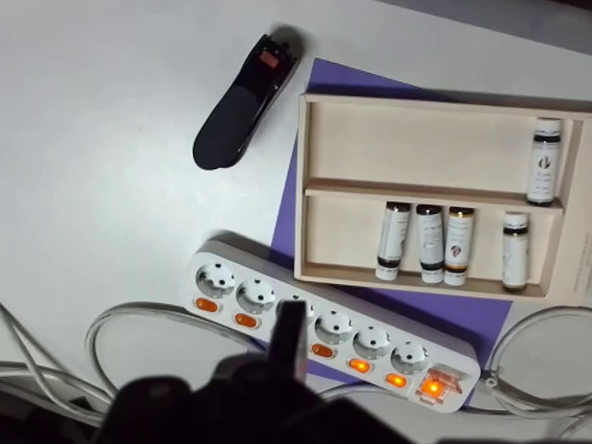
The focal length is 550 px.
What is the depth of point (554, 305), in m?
0.573
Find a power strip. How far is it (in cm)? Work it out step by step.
Location: (396, 354)
Endpoints: (188, 270), (473, 386)
Size in pixels = sqrt((473 - 188)**2 + (386 - 270)**2) = 308 px
Actual size ~ 31.4 cm
Depth = focal length * actual size / size in pixels = 550 * 31.4 / 308 = 56.1 cm
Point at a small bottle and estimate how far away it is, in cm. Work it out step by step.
Location: (545, 159)
Endpoints: (539, 205), (550, 118)
Size in pixels = sqrt((550 - 539)**2 + (205 - 118)**2) = 88 px
Actual size ~ 7.9 cm
Depth = focal length * actual size / size in pixels = 550 * 7.9 / 88 = 49.4 cm
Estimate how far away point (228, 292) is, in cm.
55.4
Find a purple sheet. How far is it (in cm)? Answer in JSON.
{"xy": [468, 319], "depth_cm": 57.9}
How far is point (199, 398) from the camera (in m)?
0.113
